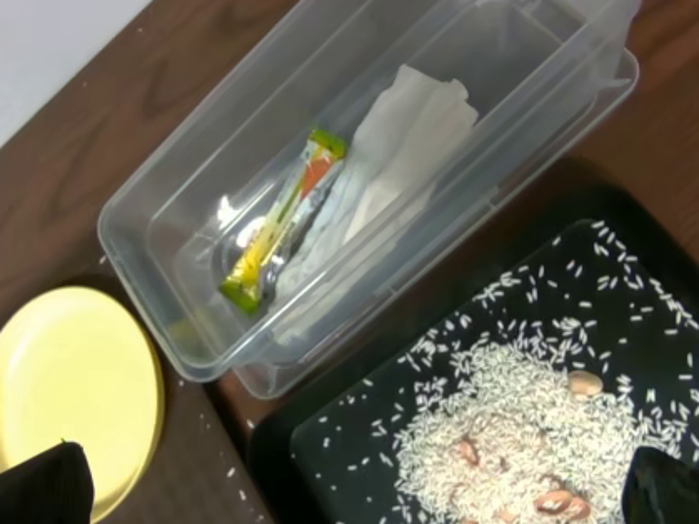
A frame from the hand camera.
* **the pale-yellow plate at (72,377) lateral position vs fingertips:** 23 centimetres left.
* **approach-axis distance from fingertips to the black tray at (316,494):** 20 centimetres.
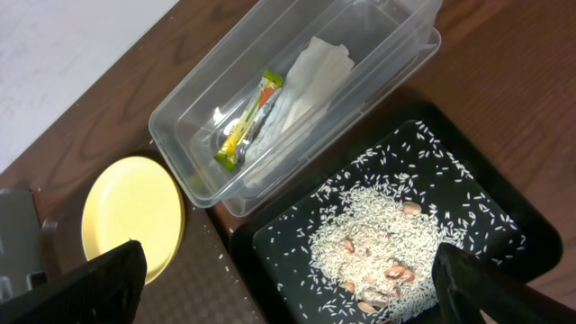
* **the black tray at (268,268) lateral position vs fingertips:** 2 centimetres left.
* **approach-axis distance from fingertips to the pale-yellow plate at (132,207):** 29 centimetres.
